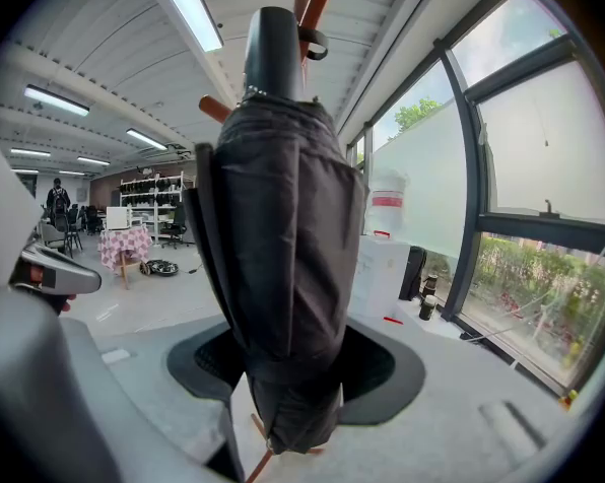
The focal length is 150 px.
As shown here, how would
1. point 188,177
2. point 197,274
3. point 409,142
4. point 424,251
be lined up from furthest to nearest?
point 188,177
point 197,274
point 409,142
point 424,251

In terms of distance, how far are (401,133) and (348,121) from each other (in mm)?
1103

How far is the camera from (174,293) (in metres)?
1.370

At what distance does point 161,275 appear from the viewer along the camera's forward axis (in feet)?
5.494

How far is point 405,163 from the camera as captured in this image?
1.332 metres

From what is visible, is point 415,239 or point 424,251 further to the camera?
point 415,239

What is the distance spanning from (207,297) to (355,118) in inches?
124.45

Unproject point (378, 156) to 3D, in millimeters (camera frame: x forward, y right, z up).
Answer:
(1845, 1059, 1166)

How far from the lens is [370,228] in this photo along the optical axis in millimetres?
1013

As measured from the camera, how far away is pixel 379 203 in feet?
2.988

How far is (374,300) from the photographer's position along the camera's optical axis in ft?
3.028

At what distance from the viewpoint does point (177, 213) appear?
126.20 inches

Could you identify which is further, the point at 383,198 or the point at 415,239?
the point at 415,239

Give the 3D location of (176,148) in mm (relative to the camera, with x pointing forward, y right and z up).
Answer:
(3119, -3557, 2621)

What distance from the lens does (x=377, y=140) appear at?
1878 mm

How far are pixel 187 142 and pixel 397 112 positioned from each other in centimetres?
454.0

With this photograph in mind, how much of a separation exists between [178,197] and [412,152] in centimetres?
484.3
